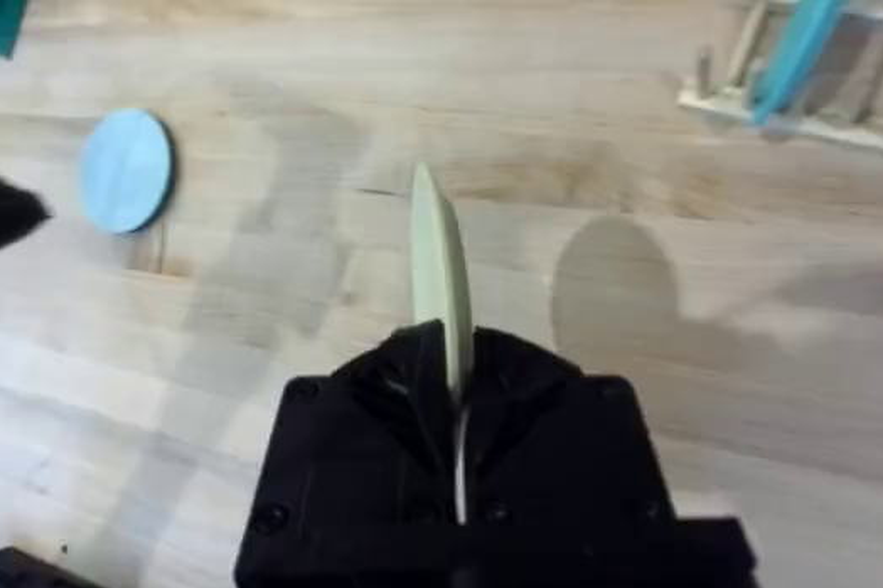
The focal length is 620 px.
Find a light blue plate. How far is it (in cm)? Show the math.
Position in the image: (128, 145)
Edge pixels: (126, 110), (126, 231)
Size in the image = 231 - 110 = 121 px
Actual size: about 11.4 cm
Depth = focal length * actual size / size in the image = 620 * 11.4 / 121 = 58.4 cm
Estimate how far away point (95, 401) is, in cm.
57.4
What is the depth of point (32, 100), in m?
0.633
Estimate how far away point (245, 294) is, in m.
0.514
